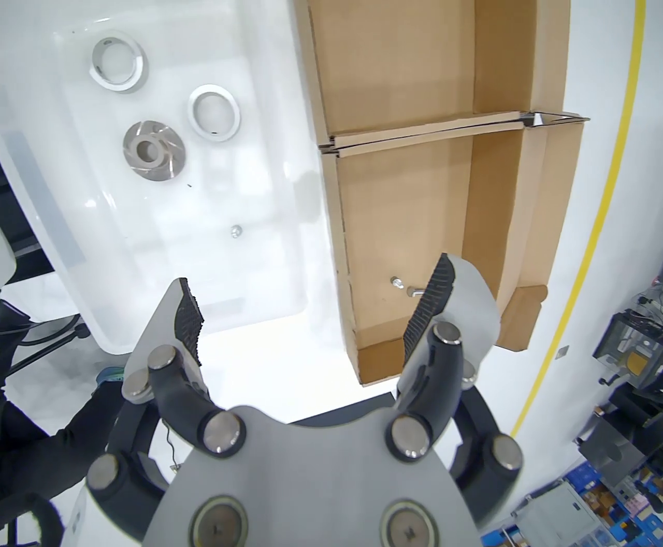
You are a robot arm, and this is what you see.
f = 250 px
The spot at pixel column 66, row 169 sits 9.3 inches from the camera.
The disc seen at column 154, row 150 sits 9.2 inches from the camera.
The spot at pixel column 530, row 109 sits 9.6 inches from the camera.
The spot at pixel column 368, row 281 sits 14.4 inches from the camera.
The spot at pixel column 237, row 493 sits 1.9 inches from the camera.
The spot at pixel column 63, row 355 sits 39.7 inches from the camera.
